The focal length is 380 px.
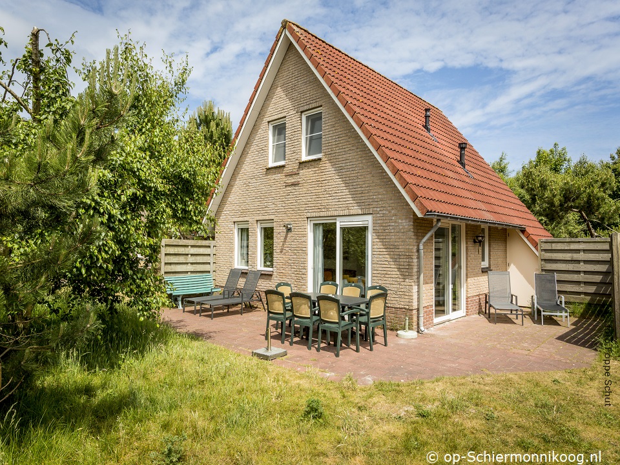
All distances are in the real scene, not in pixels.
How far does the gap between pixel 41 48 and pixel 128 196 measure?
10.4 feet

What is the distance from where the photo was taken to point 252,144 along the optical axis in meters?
13.2

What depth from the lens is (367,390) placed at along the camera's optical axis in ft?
17.2

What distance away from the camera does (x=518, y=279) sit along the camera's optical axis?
1252cm

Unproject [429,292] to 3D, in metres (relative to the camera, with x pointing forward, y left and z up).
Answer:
(9.18, -2.87, -1.45)

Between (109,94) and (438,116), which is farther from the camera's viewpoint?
(438,116)

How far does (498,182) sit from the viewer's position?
14.1 m

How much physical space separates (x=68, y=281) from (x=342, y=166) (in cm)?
692

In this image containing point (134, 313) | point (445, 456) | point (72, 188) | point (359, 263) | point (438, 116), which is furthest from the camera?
point (438, 116)

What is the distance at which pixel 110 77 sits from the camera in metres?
3.38

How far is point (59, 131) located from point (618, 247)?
29.1 feet

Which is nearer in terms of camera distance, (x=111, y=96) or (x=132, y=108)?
(x=111, y=96)

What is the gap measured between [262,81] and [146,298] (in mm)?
8678

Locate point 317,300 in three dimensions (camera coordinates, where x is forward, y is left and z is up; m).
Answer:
(7.97, -0.16, -1.42)

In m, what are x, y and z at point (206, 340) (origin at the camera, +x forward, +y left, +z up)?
(8.06, 2.19, -2.27)

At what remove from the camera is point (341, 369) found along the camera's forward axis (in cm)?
618

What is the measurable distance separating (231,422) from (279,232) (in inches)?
316

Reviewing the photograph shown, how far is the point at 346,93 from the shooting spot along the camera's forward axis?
33.1 feet

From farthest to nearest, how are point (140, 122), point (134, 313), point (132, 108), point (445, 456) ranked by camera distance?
point (134, 313) → point (140, 122) → point (132, 108) → point (445, 456)

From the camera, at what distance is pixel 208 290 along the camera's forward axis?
1323 centimetres

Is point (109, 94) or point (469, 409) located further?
point (469, 409)

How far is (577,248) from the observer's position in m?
10.7

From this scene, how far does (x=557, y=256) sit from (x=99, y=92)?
12.0m
